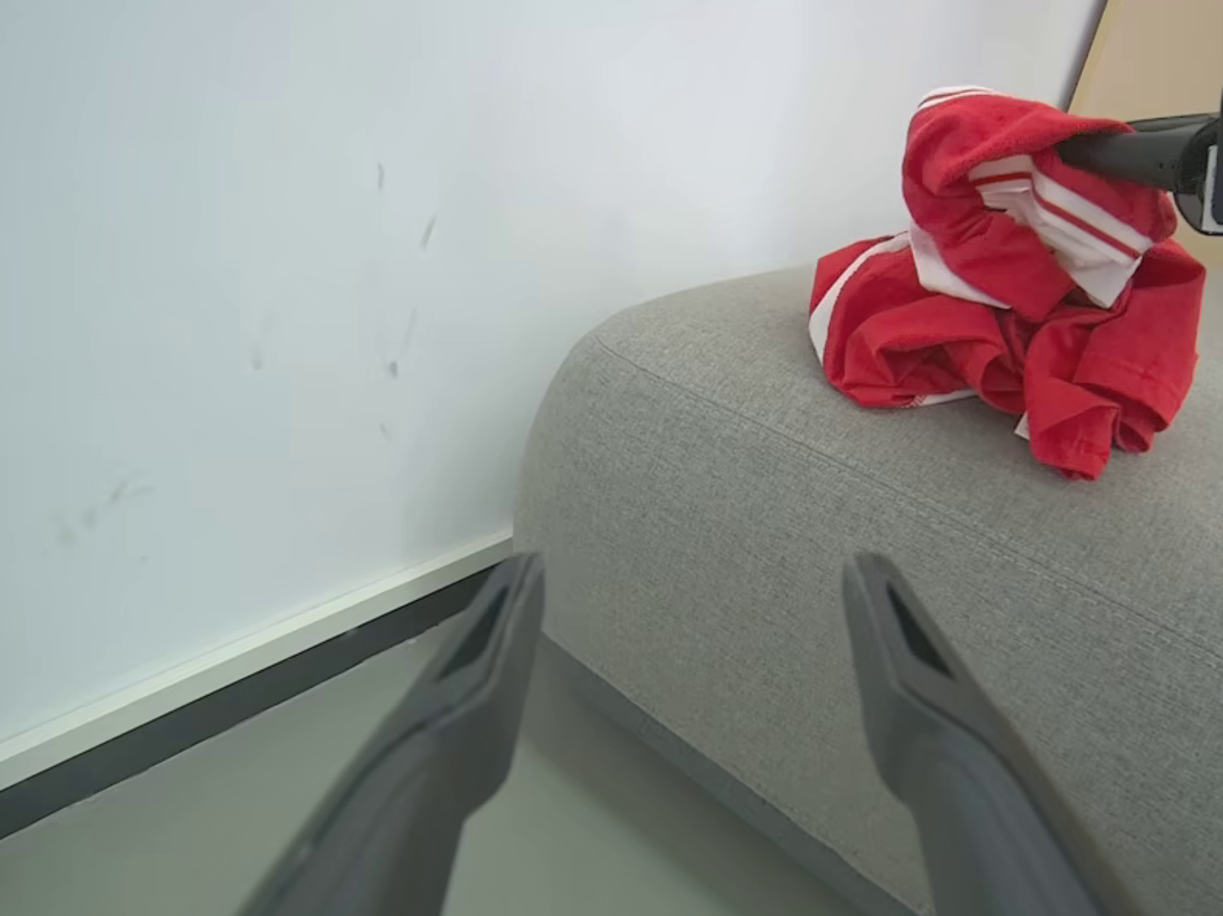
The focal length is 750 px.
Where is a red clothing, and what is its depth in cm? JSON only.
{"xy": [1012, 320], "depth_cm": 37.8}
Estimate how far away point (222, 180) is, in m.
0.390
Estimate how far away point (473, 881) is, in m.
0.494
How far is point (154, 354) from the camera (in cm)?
40.1
